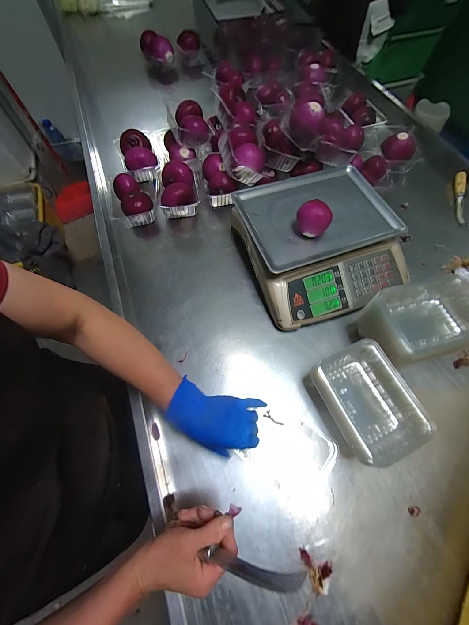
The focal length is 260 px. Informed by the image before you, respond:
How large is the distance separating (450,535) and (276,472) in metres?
0.31

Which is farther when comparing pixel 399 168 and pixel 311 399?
pixel 399 168

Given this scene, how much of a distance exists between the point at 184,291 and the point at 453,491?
2.223ft

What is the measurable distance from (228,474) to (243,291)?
39.0cm

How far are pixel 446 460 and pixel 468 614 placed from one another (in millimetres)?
211

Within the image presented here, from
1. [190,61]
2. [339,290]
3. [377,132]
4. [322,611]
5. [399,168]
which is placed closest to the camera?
[322,611]

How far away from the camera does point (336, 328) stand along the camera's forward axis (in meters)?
0.61

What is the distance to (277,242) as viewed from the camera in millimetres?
569

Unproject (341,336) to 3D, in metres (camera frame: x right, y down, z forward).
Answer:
(0.253, 0.057, 0.604)

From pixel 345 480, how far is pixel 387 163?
0.91 m

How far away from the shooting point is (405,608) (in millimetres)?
398

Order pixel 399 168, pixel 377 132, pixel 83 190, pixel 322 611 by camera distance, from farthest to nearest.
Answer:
pixel 83 190 > pixel 377 132 > pixel 399 168 > pixel 322 611

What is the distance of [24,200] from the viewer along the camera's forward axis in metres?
1.86

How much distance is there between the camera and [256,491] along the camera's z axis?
45.1cm

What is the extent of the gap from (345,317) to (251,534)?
1.547 ft

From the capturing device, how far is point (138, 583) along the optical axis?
28.7 centimetres

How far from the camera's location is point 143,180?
0.84 m

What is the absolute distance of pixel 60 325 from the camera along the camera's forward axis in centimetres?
32.6

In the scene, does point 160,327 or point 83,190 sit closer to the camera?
point 160,327

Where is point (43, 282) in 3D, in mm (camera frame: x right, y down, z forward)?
(-239, -38, 319)

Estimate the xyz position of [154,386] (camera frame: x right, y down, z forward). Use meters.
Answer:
(-0.121, 0.111, 0.384)

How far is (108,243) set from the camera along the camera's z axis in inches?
27.95

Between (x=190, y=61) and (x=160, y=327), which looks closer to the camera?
(x=160, y=327)
